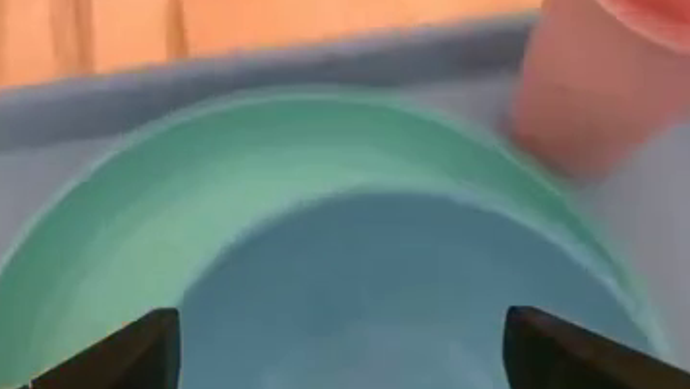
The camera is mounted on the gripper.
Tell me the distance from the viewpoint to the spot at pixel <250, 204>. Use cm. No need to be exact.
It's about 28 centimeters away.
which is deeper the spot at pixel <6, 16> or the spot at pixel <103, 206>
It would be the spot at pixel <6, 16>.
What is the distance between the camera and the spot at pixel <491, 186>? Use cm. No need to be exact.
About 26 centimeters.
